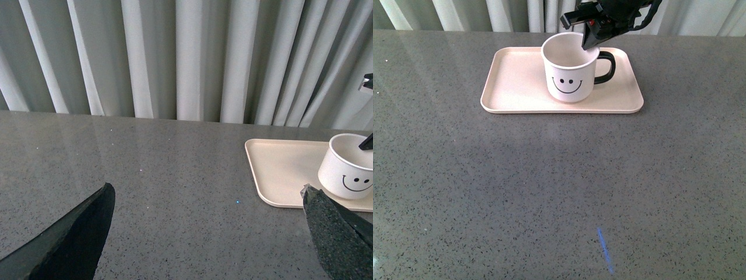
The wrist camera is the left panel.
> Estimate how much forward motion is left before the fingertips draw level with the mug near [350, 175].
22.3 cm.
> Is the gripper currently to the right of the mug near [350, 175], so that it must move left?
Nope.
